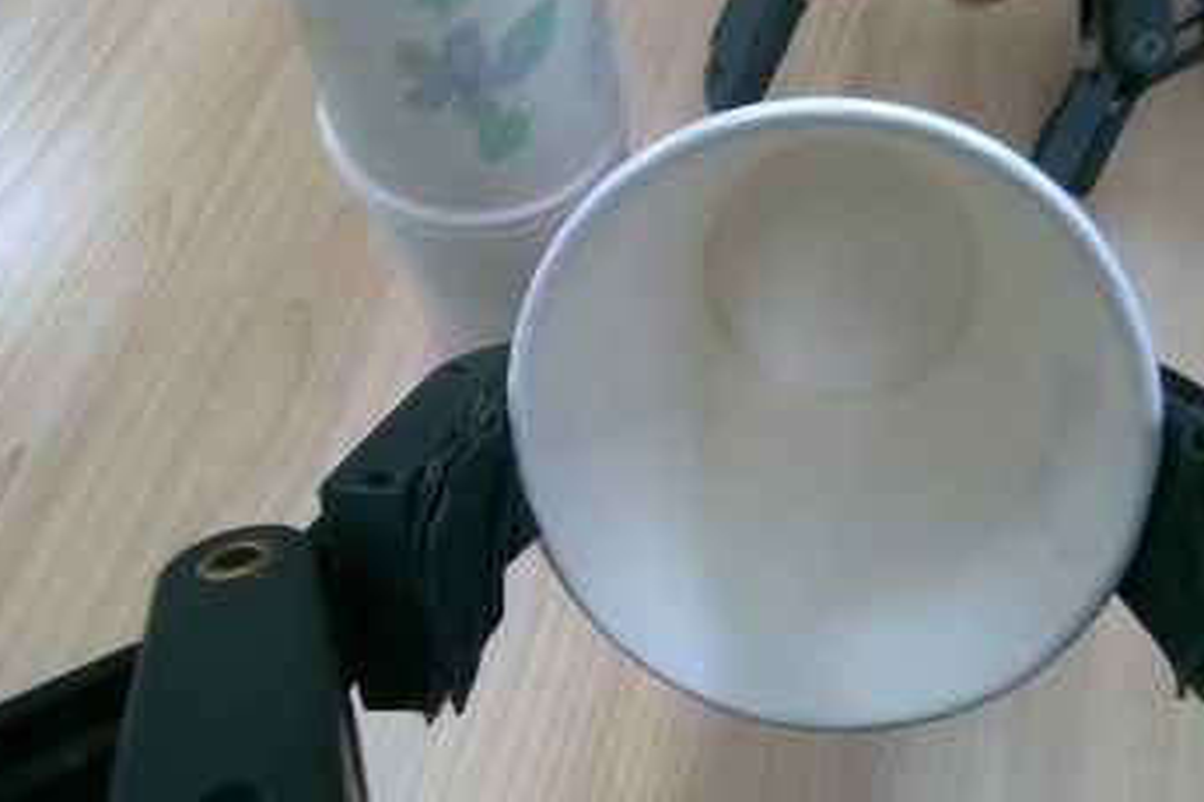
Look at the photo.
(1) Could you tell me whether the white paper cup at x=838, y=390 would fit into a gap 0.031 m wide? Write 1 for yes and 0 for no.
Solution: 0
(2) I need the actual distance from the white paper cup at x=838, y=390 to the flowered paper cup at x=456, y=50, not the on-screen one. Reply in plain English.
Solution: Just about 0.097 m.
(3) Of the white paper cup at x=838, y=390 and the flowered paper cup at x=456, y=50, which has the smaller depth? Reply in plain English.
Solution: The flowered paper cup, it seems.
